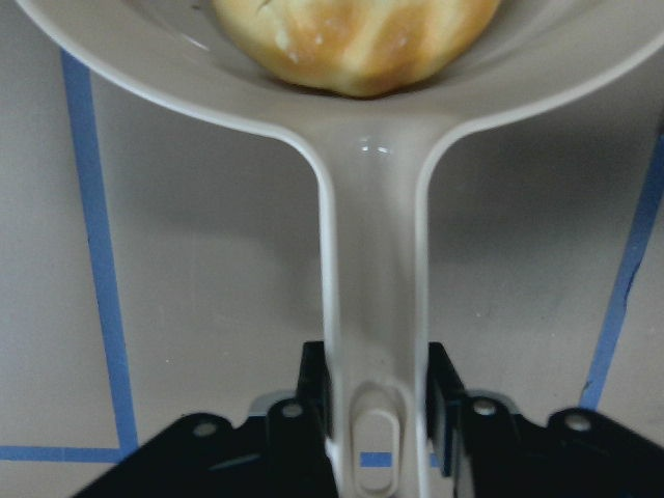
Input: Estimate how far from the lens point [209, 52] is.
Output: ~179 mm
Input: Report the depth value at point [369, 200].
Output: ~153 mm
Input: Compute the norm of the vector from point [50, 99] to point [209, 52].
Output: ~66 mm
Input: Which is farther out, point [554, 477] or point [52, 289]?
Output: point [52, 289]
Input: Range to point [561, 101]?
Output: ~138 mm
